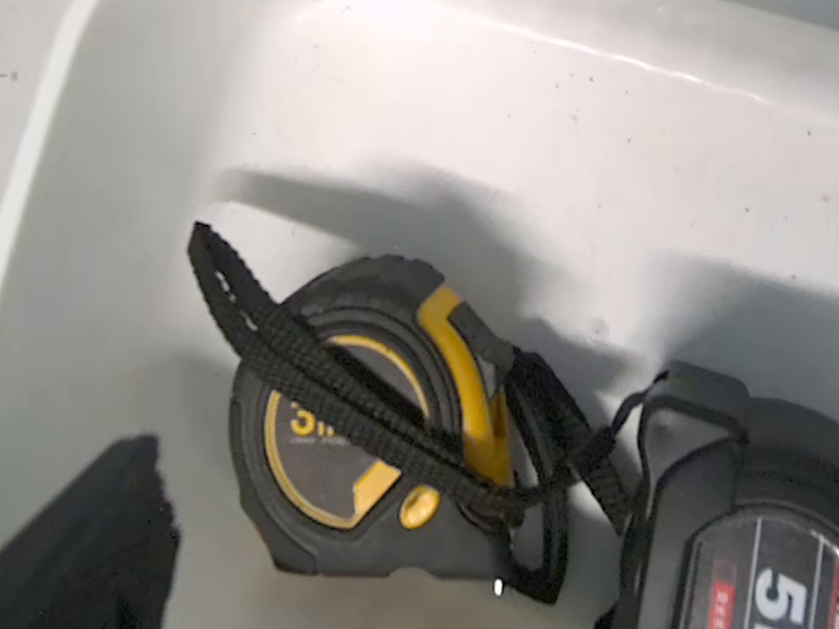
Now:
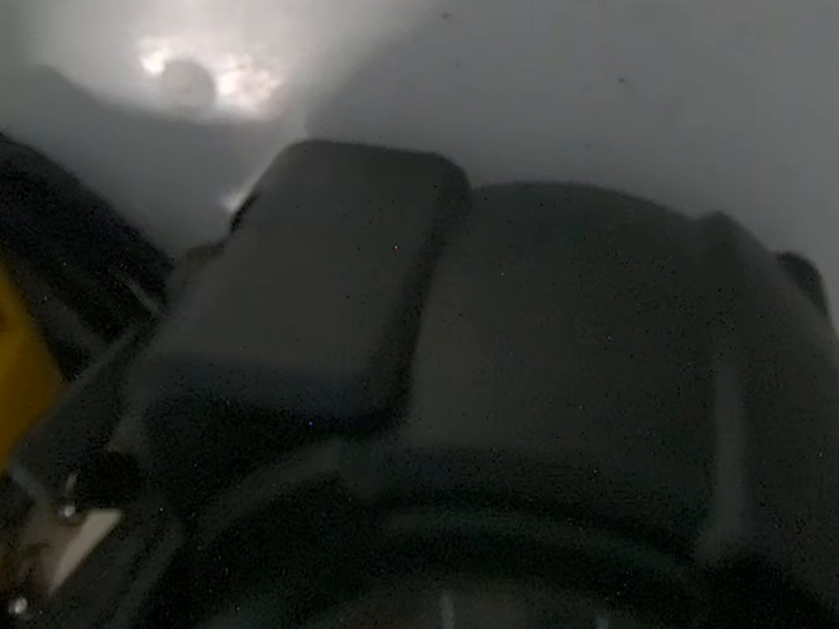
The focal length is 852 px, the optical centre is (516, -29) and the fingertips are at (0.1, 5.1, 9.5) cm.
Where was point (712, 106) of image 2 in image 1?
[835, 376]
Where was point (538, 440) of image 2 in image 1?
[801, 449]
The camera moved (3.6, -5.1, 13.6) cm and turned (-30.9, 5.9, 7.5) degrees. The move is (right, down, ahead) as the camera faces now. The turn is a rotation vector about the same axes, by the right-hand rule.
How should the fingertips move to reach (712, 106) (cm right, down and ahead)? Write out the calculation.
Match in image 1: (835, 376)
Lens distortion: small, but non-square pixels can throw off triangulation
Estimated depth ≈ 9.6 cm
Right of the camera = (x - centre x) * depth / focal length = (712 - 516) * 9.6 / 852 = 2.2 cm
Down from the camera = (y - centre y) * depth / focal length = (106 - (-29)) * 9.6 / 852 = 1.5 cm
Offset = (right, down, depth) - fingertips = (2.2, 1.5, 9.6) - (0.1, 5.1, 9.5) = (2.1, -3.6, 0.1) cm
Between the fingers? no
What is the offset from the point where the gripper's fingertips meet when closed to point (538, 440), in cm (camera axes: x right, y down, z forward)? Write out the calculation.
Match in image 1: (801, 449)
Lens distortion: small, but non-square pixels can throw off triangulation
Estimated depth ≈ 6.3 cm
Right of the camera ≈ 0.2 cm
Down from the camera ≈ 3.2 cm
Offset = (right, down, depth) - fingertips = (0.2, 3.2, 6.3) - (0.1, 5.1, 9.5) = (0.1, -1.9, -3.2) cm
Between the fingers? no
